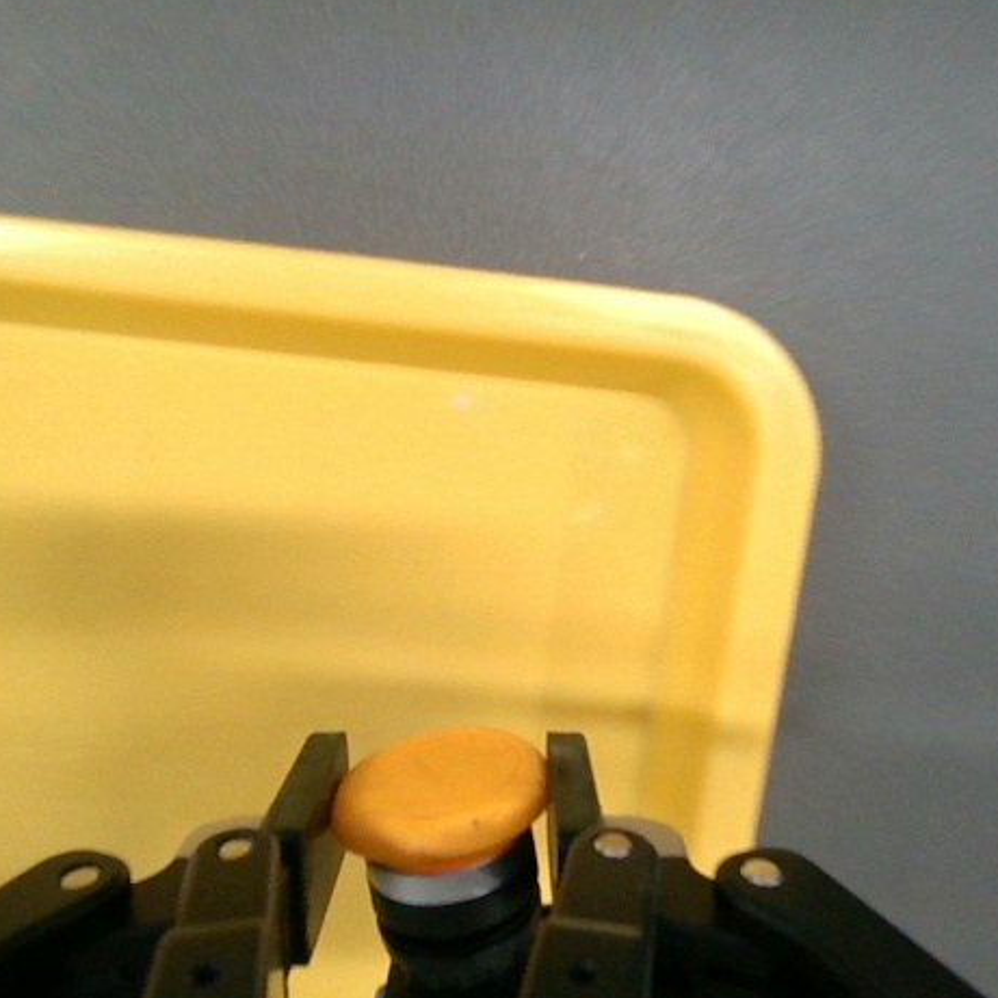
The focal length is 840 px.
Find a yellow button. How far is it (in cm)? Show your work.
Pixel: (440, 802)
Edges: (331, 819), (546, 783)
Size in the image = sqrt((546 - 331)**2 + (819 - 783)**2) = 218 px
Actual size ~ 3.6 cm
Depth = focal length * actual size / size in the image = 840 * 3.6 / 218 = 13.9 cm
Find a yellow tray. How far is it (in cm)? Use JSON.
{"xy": [152, 505], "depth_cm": 22.5}
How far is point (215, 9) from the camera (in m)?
0.21
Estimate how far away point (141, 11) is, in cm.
20.8
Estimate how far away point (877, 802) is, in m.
0.24
